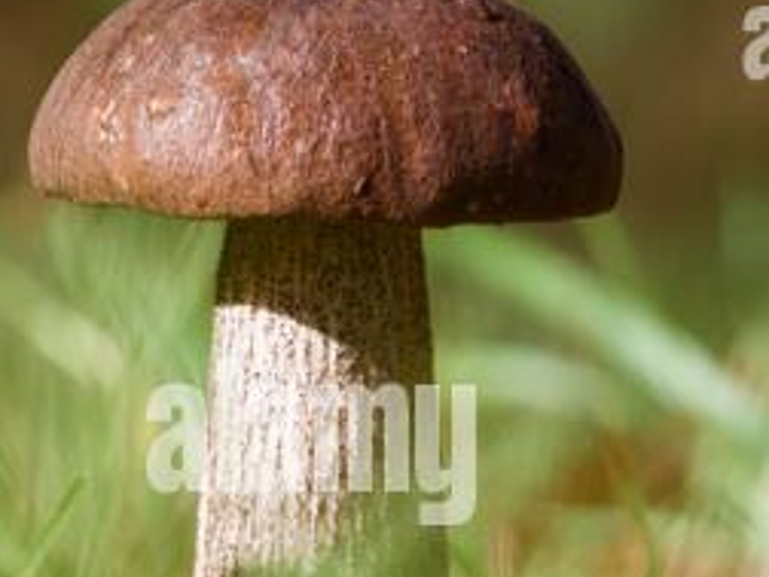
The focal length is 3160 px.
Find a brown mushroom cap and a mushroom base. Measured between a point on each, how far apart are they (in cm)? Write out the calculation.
Brown mushroom cap: pixel (324, 99), depth ≈ 40.6 cm
Mushroom base: pixel (312, 563), depth ≈ 43.9 cm
Offset in the image plane ≈ 6.1 cm
Depth offset = 43.9 − 40.6 = 3.3 cm
Straight-line distance = √(offset in the image plane² + depth offset²) = √(6.1² + 3.3²) = 6.9 cm
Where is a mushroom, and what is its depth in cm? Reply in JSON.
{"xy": [318, 312], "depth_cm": 43.8}
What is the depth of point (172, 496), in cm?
51.3
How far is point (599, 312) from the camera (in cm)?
54.6
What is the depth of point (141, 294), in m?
0.529
